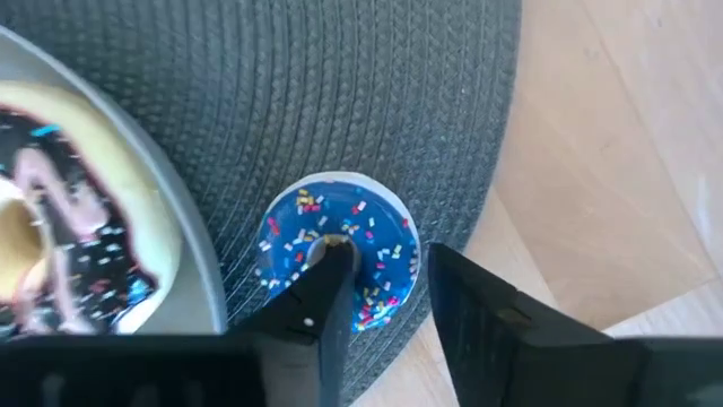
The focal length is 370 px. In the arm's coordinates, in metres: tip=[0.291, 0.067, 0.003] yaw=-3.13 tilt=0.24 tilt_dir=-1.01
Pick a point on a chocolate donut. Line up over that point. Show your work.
Chocolate donut: pixel (92, 248)
Spot straight below the gripper: (397, 266)
Offset right in the picture: about -0.077 m
Offset up in the picture: about 0.009 m
Picture right, in the arm's axes = (cos(yaw), sin(yaw)) = (cos(-3.13), sin(-3.13)) = (-1.000, -0.012)
Picture up, in the arm's axes = (-sin(yaw), cos(yaw)) = (0.012, -1.000)
Move = offset right * picture right + offset up * picture up = -0.077 * (-1.000, -0.012) + 0.009 * (0.012, -1.000) = (0.077, -0.008) m
Target = tip + move = (0.291, 0.067) + (0.077, -0.008) = (0.368, 0.059) m
Length of the move = sqrt(0.077^2 + (-0.008)^2) = 0.077 m
Already lined up (within 0.02 m)? 0.077 >= 0.02, so no
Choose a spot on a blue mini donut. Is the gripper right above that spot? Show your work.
Blue mini donut: pixel (334, 204)
Spot straight below the gripper: (397, 266)
Offset right in the picture: about -0.017 m
Offset up in the picture: about 0.020 m
Picture right, in the arm's axes = (cos(yaw), sin(yaw)) = (cos(-3.13), sin(-3.13)) = (-1.000, -0.012)
Picture up, in the arm's axes = (-sin(yaw), cos(yaw)) = (0.012, -1.000)
Move = offset right * picture right + offset up * picture up = -0.017 * (-1.000, -0.012) + 0.020 * (0.012, -1.000) = (0.017, -0.020) m
Target = tip + move = (0.291, 0.067) + (0.017, -0.020) = (0.308, 0.047) m
Length of the move = sqrt(0.017^2 + (-0.020)^2) = 0.026 m
Lined up (within 0.02 m)? 0.026 >= 0.02, so no
